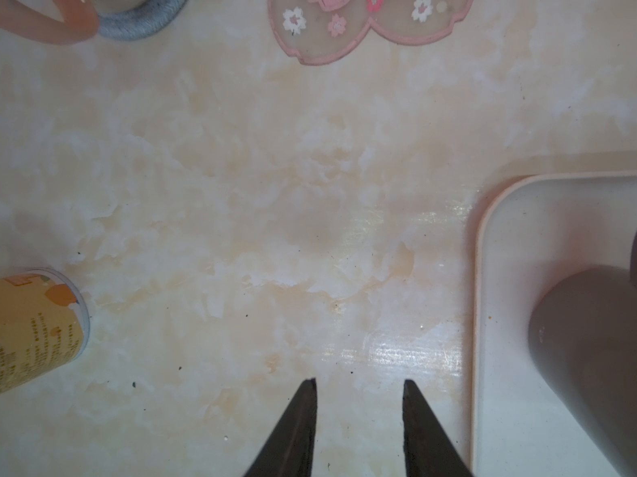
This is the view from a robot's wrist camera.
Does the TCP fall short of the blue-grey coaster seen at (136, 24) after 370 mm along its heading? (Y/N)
N
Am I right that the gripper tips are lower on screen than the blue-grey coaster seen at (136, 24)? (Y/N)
Y
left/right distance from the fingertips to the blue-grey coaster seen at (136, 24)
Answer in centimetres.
left 14 cm
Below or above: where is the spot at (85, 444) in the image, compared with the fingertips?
below
